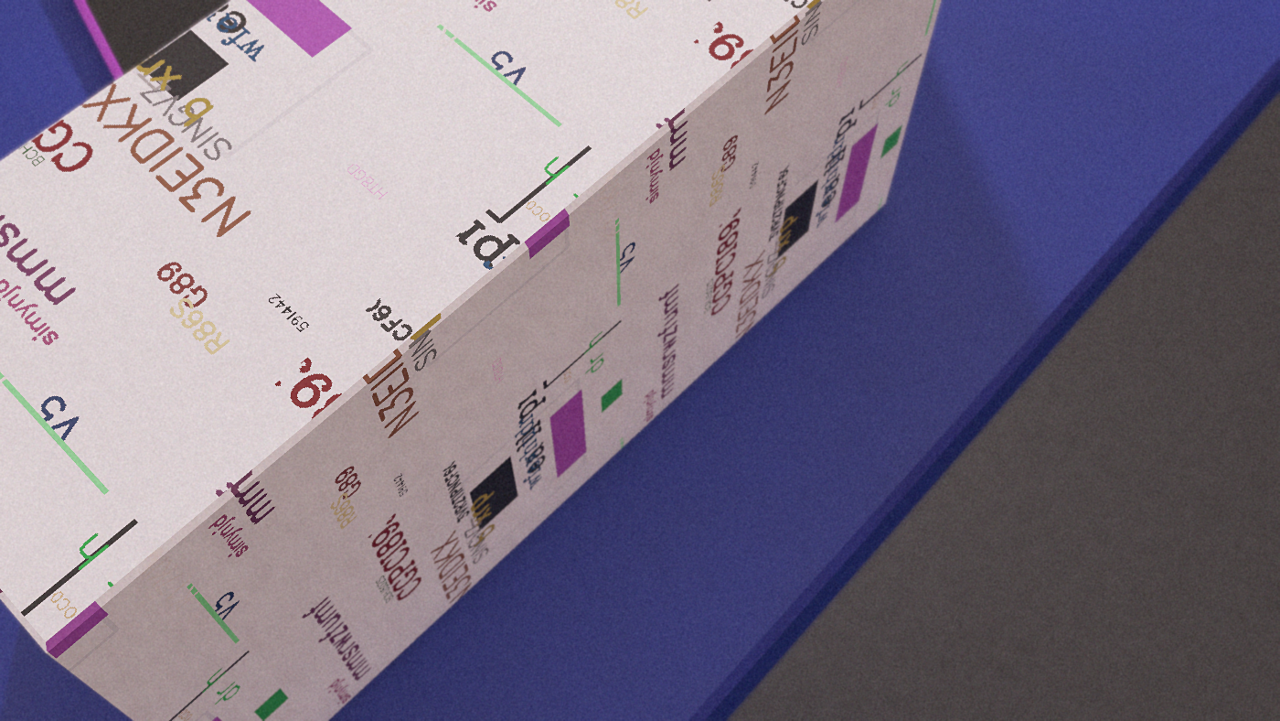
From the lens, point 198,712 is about 0.214m away.
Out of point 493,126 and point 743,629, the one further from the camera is point 743,629.
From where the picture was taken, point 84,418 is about 0.183m away.
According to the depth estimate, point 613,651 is 0.266m from the camera.
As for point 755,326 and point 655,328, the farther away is point 755,326.
